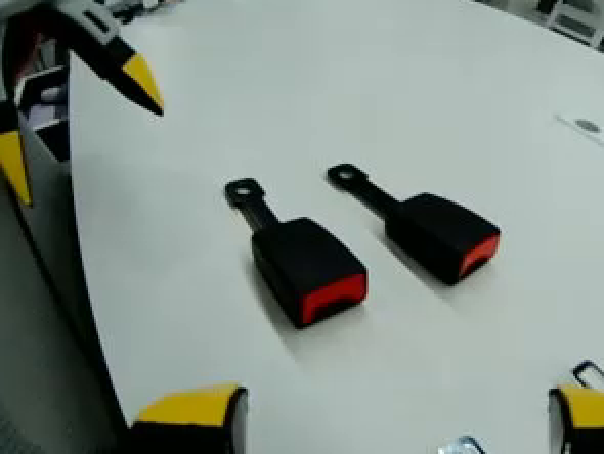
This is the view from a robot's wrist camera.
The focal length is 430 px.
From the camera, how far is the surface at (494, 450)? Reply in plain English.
Its depth is about 182 millimetres.
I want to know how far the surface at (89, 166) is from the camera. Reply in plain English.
Depth: 353 millimetres.
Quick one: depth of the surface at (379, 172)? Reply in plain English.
Roughly 342 millimetres.
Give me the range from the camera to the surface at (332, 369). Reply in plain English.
Roughly 223 millimetres from the viewpoint.
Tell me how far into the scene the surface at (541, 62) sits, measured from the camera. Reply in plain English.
About 545 millimetres from the camera.
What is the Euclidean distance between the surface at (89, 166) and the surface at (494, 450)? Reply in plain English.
Estimated: 370 millimetres.
